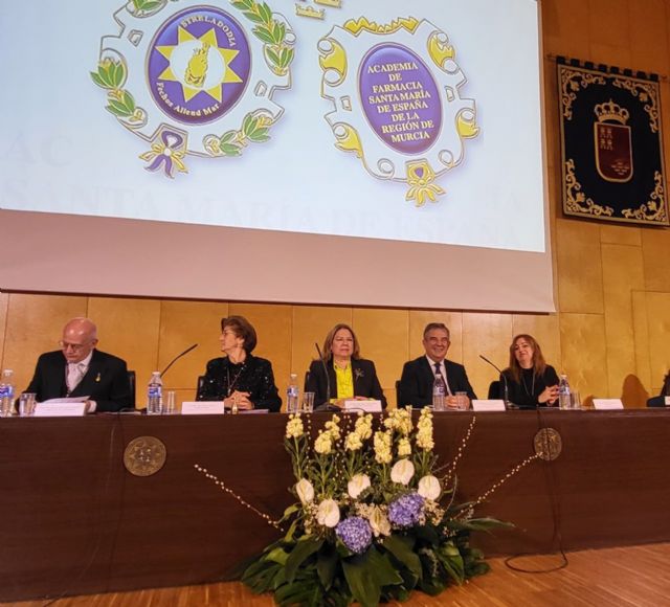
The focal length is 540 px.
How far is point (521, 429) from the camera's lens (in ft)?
6.62

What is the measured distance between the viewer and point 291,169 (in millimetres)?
3166

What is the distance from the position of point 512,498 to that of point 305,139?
2.25 meters

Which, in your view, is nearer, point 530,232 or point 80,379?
point 80,379

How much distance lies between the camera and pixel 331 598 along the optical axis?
59.7 inches

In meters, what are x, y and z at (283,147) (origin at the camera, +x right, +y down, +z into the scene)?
(-0.30, -0.92, 3.17)

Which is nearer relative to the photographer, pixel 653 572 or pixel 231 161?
pixel 653 572

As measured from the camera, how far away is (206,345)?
385cm

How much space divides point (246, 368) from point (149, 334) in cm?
135

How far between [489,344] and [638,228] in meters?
1.92

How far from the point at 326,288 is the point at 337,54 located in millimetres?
1444

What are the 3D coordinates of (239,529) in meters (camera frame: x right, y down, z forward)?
(-0.30, 0.72, 1.71)

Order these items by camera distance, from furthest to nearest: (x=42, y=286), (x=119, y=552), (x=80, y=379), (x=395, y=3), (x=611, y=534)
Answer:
(x=395, y=3) → (x=42, y=286) → (x=80, y=379) → (x=611, y=534) → (x=119, y=552)

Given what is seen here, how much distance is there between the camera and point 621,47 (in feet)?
17.0

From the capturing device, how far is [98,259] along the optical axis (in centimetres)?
304

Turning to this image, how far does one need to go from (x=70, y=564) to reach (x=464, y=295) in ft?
8.76

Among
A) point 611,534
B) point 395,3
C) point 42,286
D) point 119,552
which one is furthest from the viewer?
point 395,3

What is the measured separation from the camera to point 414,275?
11.4 ft

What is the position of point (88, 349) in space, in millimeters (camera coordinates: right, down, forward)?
(-1151, 213, 2514)

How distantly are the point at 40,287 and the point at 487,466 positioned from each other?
8.19 ft

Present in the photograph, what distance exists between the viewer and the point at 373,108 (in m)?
3.34

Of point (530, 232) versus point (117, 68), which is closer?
point (117, 68)

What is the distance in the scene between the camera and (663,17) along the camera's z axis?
536 centimetres
